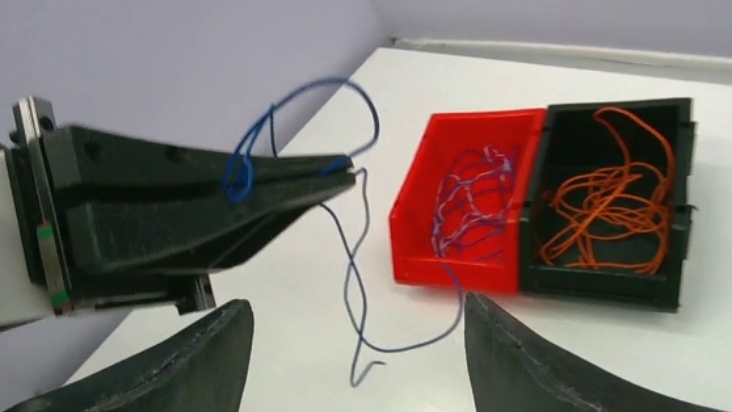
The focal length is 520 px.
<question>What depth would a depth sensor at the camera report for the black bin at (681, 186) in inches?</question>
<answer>15.0</answer>
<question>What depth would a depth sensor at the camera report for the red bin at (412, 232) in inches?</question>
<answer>19.9</answer>
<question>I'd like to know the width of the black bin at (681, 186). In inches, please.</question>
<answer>4.7</answer>
